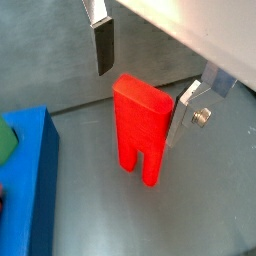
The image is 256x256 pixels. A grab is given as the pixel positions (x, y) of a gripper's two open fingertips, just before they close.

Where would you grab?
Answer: [[105, 128], [175, 129]]

